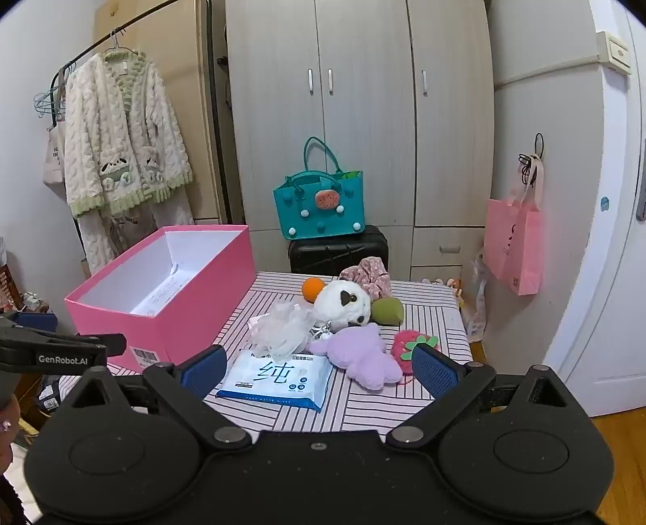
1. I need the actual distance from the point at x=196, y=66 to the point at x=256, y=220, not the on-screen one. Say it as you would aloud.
Thirty inches
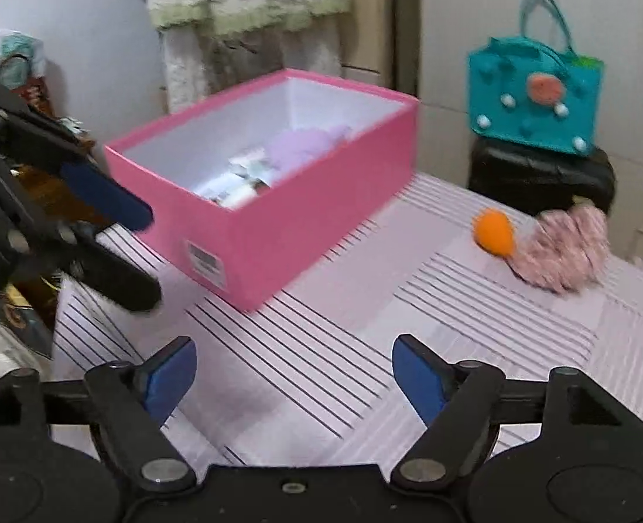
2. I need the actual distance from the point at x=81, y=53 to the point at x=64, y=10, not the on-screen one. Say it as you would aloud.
Seven inches
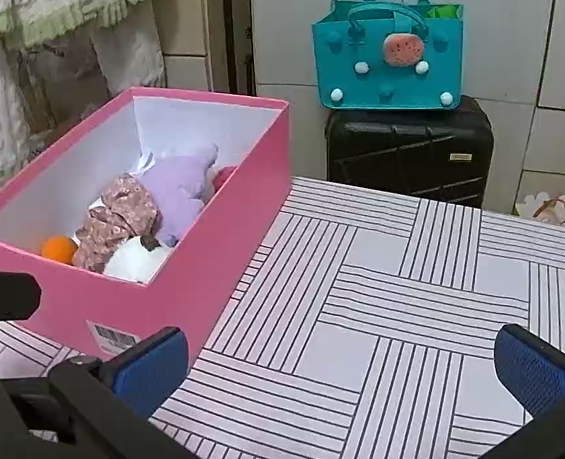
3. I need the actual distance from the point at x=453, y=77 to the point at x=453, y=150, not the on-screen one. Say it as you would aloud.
Six inches
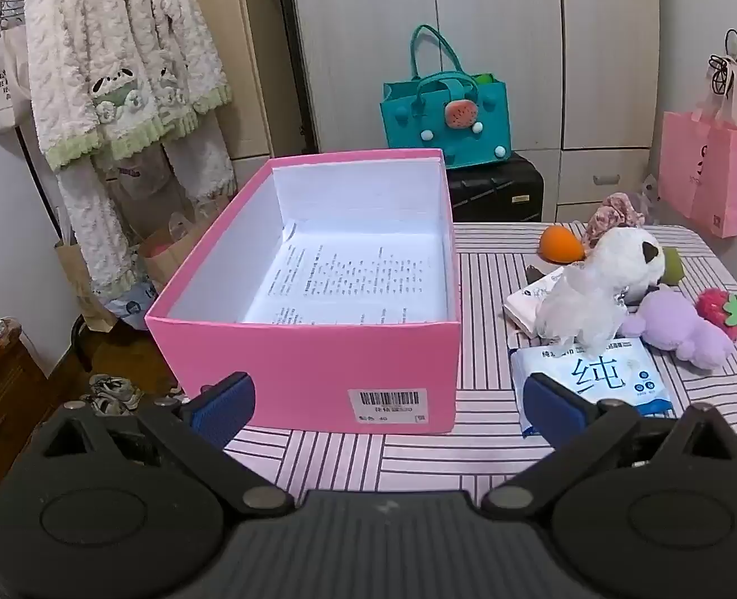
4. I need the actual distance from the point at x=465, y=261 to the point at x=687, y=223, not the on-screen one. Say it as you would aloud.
Thirty-six inches
